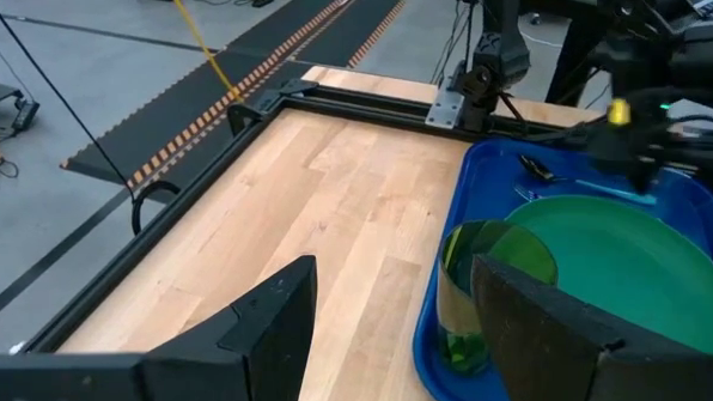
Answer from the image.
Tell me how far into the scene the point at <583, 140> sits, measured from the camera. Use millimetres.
597 millimetres
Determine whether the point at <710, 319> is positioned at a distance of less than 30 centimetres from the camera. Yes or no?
no
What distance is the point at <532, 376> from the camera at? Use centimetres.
7 centimetres
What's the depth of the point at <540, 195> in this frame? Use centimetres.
57 centimetres
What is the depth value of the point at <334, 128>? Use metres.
0.71 metres
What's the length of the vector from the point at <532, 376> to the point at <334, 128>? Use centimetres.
66 centimetres
